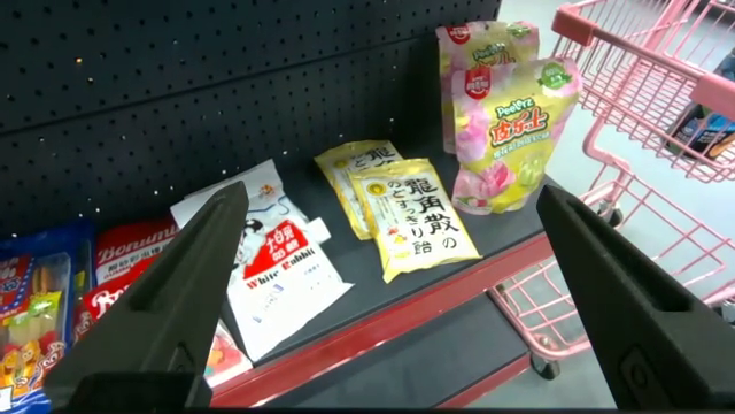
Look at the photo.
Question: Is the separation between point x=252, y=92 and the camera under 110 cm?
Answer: yes

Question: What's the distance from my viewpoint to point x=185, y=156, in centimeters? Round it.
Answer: Depth: 52 cm.

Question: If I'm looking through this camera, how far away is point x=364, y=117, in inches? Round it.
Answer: 24 in, roughly.

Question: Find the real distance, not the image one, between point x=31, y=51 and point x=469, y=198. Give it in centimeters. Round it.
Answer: Looks like 52 cm.

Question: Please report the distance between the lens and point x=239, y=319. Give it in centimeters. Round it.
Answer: Looks like 41 cm.

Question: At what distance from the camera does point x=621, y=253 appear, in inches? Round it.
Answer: Its depth is about 4 in.

